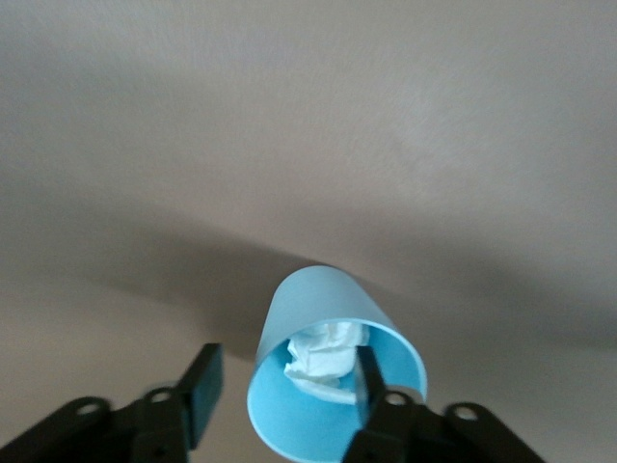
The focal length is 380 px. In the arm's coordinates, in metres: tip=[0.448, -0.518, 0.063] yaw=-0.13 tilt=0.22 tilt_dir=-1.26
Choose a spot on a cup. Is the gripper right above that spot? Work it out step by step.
Cup: at (309, 429)
Where the gripper would land: (286, 347)
Gap right in the picture ≈ 0.009 m
Gap up in the picture ≈ -0.027 m
Picture right, in the arm's axes = (cos(yaw), sin(yaw)) = (cos(-0.13), sin(-0.13)) = (0.992, -0.130)
Picture up, in the arm's axes = (-sin(yaw), cos(yaw)) = (0.130, 0.992)
Move = gap right × picture right + gap up × picture up = 0.009 × (0.992, -0.130) + (-0.027) × (0.130, 0.992) = (0.005, -0.028) m
New position = tip + move = (0.448, -0.518) + (0.005, -0.028) = (0.453, -0.546) m
Distance to move = √(0.005² + (-0.028)²) = 0.028 m
Lined up (within 0.02 m)? 0.028 ≥ 0.02, so no
